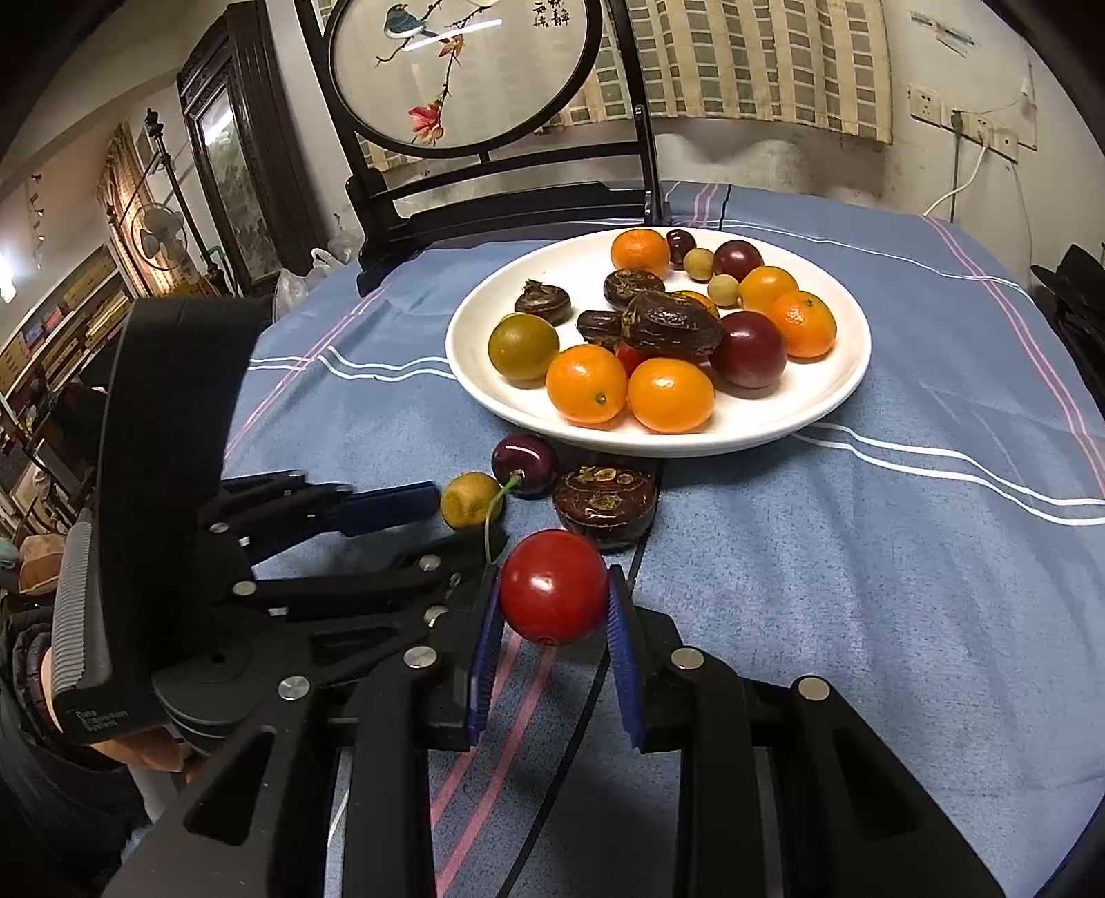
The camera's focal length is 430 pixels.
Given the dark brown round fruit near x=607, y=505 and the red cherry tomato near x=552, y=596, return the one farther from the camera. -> dark brown round fruit
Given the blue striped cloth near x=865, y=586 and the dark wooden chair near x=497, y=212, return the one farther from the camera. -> dark wooden chair
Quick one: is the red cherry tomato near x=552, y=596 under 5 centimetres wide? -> Yes
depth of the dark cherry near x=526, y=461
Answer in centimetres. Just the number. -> 18.1
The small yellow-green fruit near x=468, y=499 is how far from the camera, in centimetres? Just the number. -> 17.7
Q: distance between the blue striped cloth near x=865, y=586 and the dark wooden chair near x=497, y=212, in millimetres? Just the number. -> 467
